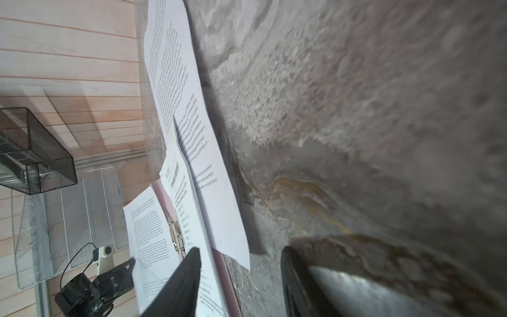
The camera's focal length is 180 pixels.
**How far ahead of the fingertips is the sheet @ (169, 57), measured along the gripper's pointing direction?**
17.1 cm

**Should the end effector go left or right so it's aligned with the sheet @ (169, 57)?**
left

